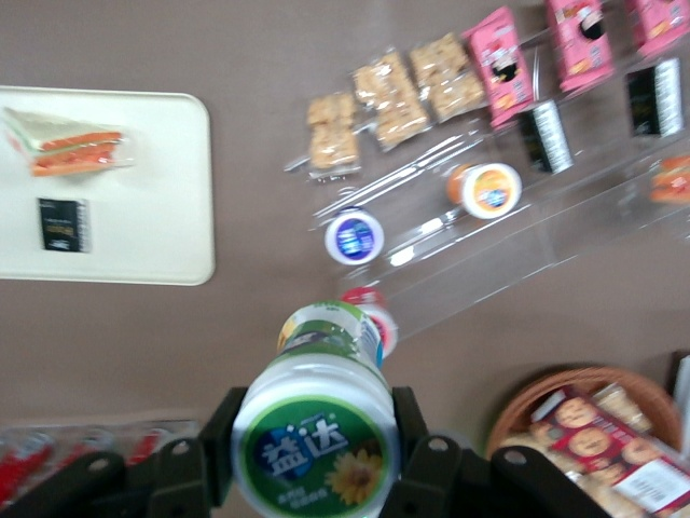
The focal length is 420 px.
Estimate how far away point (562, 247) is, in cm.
60.7
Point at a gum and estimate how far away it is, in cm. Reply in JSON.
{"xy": [315, 438], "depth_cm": 12.5}
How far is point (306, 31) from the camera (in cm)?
53.9
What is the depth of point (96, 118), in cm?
56.0
